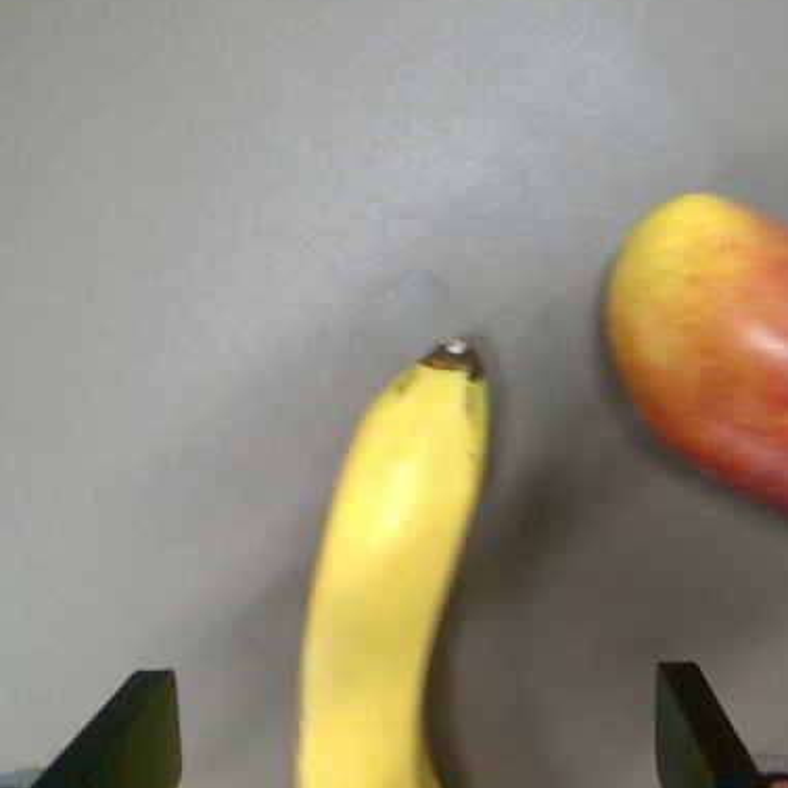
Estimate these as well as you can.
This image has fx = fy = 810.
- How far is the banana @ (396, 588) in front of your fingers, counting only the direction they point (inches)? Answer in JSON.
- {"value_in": 1.4}
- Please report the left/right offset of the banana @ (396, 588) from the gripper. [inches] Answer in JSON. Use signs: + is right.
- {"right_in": -0.3}
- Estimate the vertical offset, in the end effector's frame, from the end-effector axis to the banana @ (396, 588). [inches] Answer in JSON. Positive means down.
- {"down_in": -0.3}
